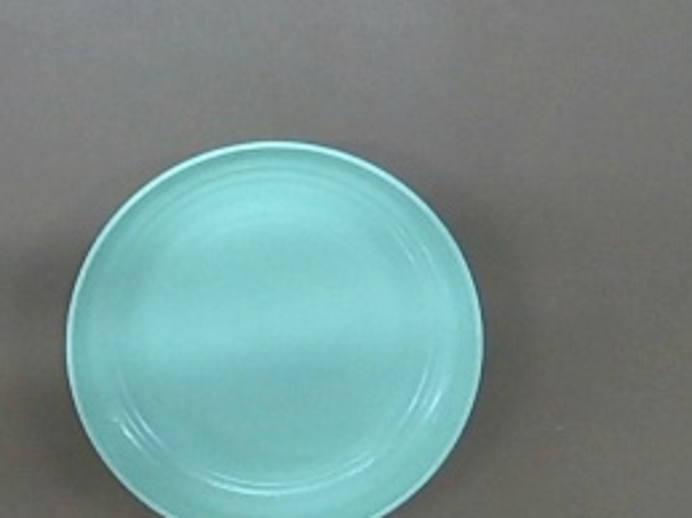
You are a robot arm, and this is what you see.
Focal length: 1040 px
Would the spot at [276, 169] be more than 40 in from the camera in this shot? Reply YES or NO. NO
Does the gap between the lens and the spot at [613, 20] exceed 9.6 in? Reply YES or NO. YES
Distance, the spot at [613, 20] to the spot at [645, 172]? roughly 3.0 in
If you stretched a string from the spot at [570, 364] straight to the spot at [225, 505], how long would it be? Around 7.3 in.
What distance separates the spot at [570, 364] from the camera? That's 21.3 in.
distance camera the spot at [522, 214] The spot at [522, 214] sits about 20.6 in away.
I'd like the distance from the camera to the spot at [645, 172]. Around 20.8 in.
